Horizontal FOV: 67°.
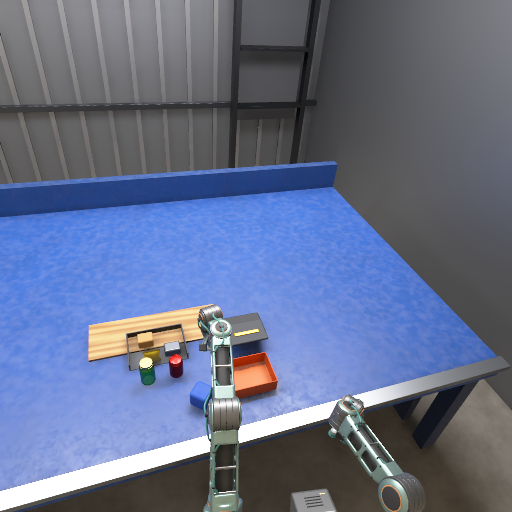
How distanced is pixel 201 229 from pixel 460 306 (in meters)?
2.187

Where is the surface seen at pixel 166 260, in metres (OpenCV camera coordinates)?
(-0.576, 0.029, 2.501)

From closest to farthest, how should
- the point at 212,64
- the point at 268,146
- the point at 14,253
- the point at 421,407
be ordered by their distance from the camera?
the point at 14,253
the point at 421,407
the point at 212,64
the point at 268,146

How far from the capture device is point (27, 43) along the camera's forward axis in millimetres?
3782

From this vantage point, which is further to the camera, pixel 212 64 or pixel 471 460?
pixel 212 64

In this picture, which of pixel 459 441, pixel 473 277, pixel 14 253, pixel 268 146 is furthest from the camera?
pixel 268 146

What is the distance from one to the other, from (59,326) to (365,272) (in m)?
1.841

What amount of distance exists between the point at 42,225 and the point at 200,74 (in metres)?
2.689

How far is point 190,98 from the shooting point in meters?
4.539

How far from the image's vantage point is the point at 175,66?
14.148 ft

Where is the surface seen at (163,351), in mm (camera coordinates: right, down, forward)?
(-460, 475, 1931)

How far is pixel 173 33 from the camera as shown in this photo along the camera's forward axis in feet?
13.500

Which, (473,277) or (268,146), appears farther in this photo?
(268,146)

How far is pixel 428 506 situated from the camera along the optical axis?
2296 millimetres

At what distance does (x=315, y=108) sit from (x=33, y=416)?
15.176 ft

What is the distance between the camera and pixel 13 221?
2712mm

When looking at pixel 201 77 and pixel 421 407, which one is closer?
pixel 421 407

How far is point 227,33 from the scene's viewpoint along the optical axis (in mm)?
4275

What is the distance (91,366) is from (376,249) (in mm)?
1973

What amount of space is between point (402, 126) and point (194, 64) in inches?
94.06

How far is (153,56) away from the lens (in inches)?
164.82

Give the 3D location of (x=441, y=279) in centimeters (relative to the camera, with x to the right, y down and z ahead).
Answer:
(159.6, 20.2, 334.2)

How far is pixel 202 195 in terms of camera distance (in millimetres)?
3136
